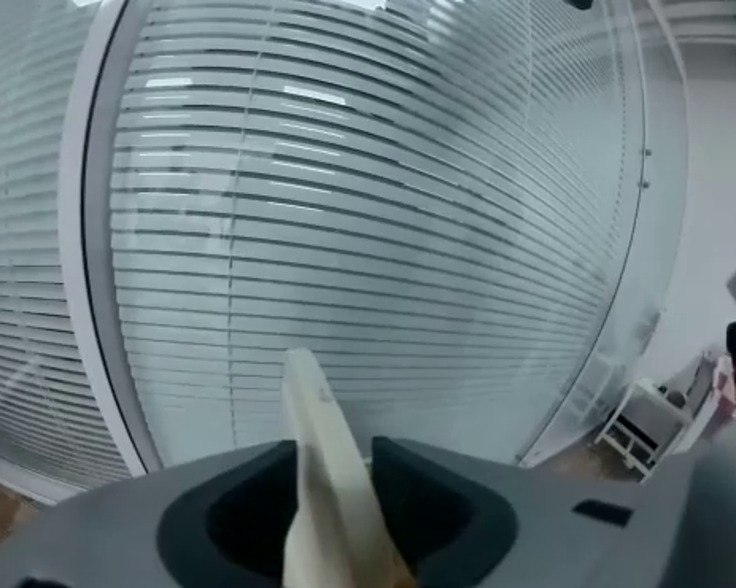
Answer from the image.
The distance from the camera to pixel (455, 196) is 26.8 cm.
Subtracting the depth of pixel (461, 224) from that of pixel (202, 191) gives -10.5 cm.
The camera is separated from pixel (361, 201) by 23.4 cm.
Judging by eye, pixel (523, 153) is 28.0 cm from the camera.
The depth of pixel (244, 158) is 18.4 cm.
